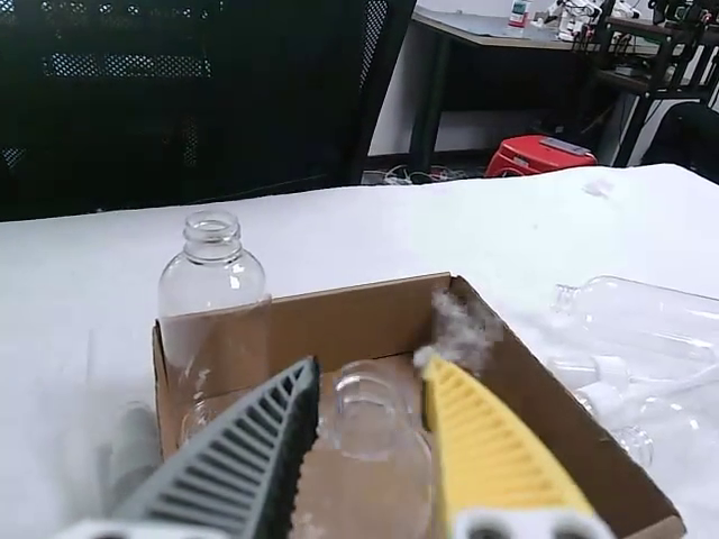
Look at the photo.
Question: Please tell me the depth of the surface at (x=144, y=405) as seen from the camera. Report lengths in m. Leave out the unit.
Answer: 0.245

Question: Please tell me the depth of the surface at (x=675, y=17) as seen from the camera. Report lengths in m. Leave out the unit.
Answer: 1.406

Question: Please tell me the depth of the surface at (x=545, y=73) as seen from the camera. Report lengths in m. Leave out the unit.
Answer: 2.070

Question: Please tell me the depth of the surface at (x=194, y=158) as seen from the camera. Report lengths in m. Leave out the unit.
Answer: 0.573

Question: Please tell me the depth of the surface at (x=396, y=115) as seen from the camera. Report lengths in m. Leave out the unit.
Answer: 2.169

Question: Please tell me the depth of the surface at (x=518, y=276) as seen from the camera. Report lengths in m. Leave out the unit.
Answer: 0.379

